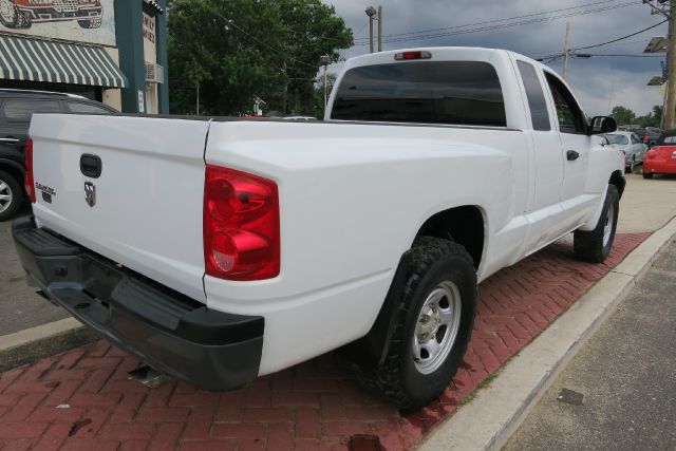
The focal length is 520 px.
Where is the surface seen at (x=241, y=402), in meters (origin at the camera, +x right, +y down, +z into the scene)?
(-0.50, 0.92, 2.72)

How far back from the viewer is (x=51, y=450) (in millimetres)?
2312

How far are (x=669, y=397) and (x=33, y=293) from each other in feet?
15.0

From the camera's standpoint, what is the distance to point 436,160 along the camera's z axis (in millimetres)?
2389

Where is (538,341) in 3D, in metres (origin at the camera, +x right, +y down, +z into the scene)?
(1.35, 0.78, 3.52)

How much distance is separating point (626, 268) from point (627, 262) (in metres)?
0.30

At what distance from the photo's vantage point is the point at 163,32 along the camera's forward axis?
61.7ft

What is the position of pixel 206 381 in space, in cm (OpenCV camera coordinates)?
(-45, 54, 179)

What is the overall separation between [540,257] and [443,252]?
3.72 m

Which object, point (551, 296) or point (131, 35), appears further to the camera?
point (131, 35)

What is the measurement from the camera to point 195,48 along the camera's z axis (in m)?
32.1

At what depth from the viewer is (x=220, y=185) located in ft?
5.71

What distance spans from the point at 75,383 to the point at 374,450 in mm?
1692

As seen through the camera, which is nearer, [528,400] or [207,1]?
[528,400]

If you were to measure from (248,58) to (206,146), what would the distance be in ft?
105

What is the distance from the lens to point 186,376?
183cm

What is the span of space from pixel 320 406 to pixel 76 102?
687 cm

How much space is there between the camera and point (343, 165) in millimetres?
1932

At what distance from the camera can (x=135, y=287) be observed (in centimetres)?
205

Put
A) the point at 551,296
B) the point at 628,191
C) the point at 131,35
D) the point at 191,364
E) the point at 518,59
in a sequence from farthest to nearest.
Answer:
the point at 131,35
the point at 628,191
the point at 551,296
the point at 518,59
the point at 191,364

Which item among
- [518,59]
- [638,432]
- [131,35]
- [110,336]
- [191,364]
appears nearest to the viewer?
[191,364]

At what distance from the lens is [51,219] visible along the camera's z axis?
2.80 m

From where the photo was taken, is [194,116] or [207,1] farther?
[207,1]
